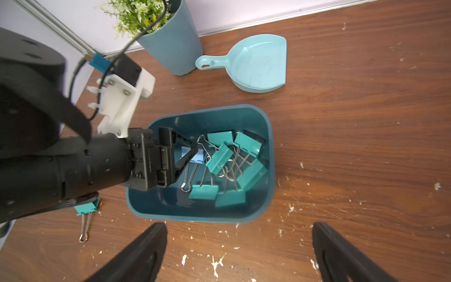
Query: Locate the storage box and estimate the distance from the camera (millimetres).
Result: (271, 158), 216 mm
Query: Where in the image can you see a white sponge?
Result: There isn't a white sponge in this view.
